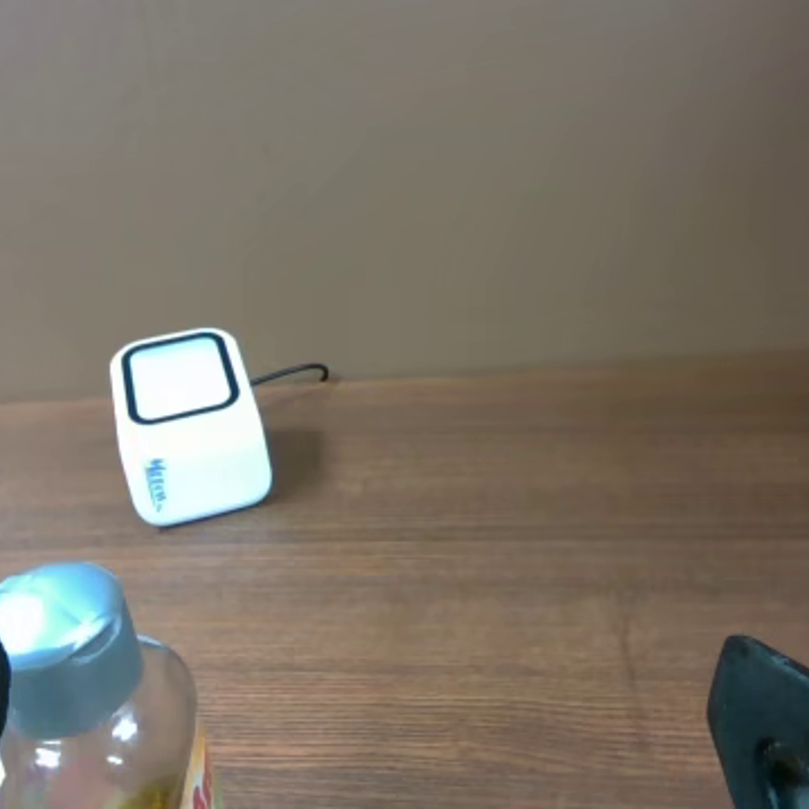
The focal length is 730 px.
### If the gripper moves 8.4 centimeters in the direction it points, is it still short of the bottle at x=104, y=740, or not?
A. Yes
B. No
B

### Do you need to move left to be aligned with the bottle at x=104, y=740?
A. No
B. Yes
B

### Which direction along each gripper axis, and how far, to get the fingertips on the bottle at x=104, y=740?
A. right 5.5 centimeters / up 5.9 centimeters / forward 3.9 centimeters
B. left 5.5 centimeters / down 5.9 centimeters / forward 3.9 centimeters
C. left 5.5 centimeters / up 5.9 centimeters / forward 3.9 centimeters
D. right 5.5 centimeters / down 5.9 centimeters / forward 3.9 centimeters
B

